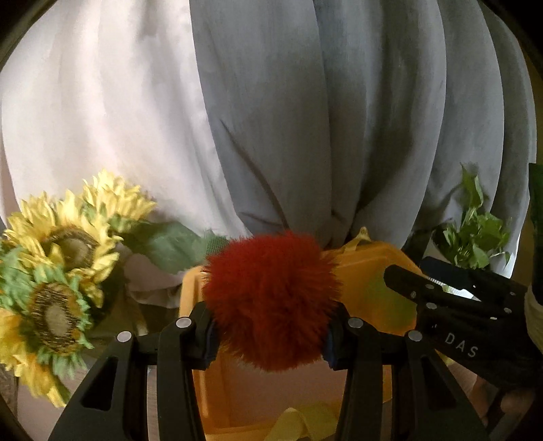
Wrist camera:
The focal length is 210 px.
Q1. Let me know whether point (382, 346) is farther from the camera than 40 mm. Return JSON.
A1. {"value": true}

Q2. How far off is point (277, 250) from whoever took this picture (mm)? Return JSON.
A2. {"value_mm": 94}

Q3. What is the direct line distance between point (320, 198) and point (277, 250) (mm)? Return JSON.
A3. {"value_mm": 195}

Q4. Checking: how far is point (388, 172) from my camera right now (mm)? Return JSON.
A4. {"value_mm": 256}

Q5. Is the distance from the camera to point (320, 198) smaller than the distance from the camera to point (150, 305)? Return JSON.
A5. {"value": true}

Q6. Distance from camera: which is greater, point (334, 205) or point (212, 301)? Return JSON.
A6. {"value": "point (334, 205)"}

Q7. If you stretched a string from point (388, 172) straight to point (212, 301), how long would it be (mm)? Return JSON.
A7. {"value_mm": 283}

Q8. Can you estimate how far point (382, 346) is from point (334, 205) (mm)? Return JSON.
A8. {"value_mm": 253}

